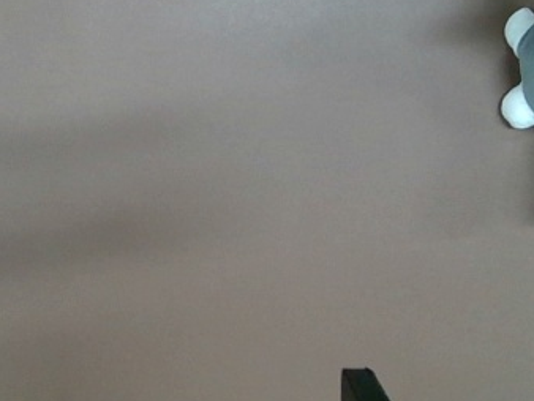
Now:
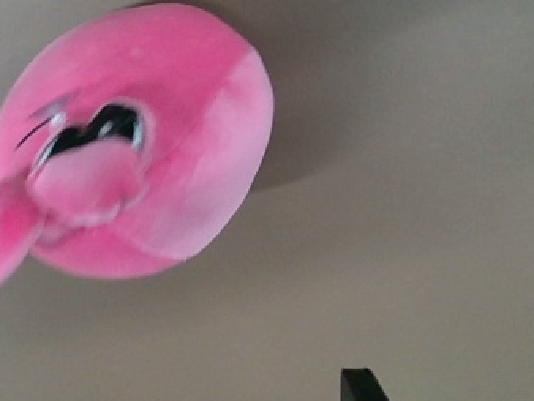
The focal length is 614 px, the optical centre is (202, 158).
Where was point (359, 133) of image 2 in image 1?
[336, 189]
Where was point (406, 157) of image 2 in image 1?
[363, 214]
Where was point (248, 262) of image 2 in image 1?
[230, 276]
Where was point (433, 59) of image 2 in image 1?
[393, 148]
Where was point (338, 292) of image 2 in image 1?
[291, 315]
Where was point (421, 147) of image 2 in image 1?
[373, 208]
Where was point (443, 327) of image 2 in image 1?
[359, 358]
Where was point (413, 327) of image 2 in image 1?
[338, 355]
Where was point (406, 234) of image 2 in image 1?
[350, 274]
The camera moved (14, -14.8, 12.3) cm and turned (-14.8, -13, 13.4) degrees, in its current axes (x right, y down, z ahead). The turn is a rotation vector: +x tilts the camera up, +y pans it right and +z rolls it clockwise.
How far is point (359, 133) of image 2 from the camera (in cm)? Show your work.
Match in image 1: (336, 189)
Lens distortion: small
Corrected for the turn = (336, 189) rotated by (14.8, 13, -13.4) degrees = (482, -28)
Disparity in y = -28 - 133 = -161 px
Pixels from centre = -28 - 158 = -186 px
Depth = (focal length * move down - pixels from centre * move ahead) / disparity = (614 * (-14.8) - (-186) * 12.3) / (-161) = (-9087.2 - (-2287.8)) / (-161) = -6799.4 / (-161) = 42.2 cm
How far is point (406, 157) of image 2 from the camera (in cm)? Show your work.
Match in image 1: (363, 214)
Lens distortion: small
Corrected for the turn = (363, 214) rotated by (14.8, 13, -13.4) degrees = (519, -9)
Disparity in y = -9 - 157 = -166 px
Pixels from centre = -9 - 158 = -167 px
Depth = (focal length * move down - pixels from centre * move ahead) / disparity = (614 * (-14.8) - (-167) * 12.3) / (-166) = (-9087.2 - (-2054.1)) / (-166) = -7033.1 / (-166) = 42.4 cm
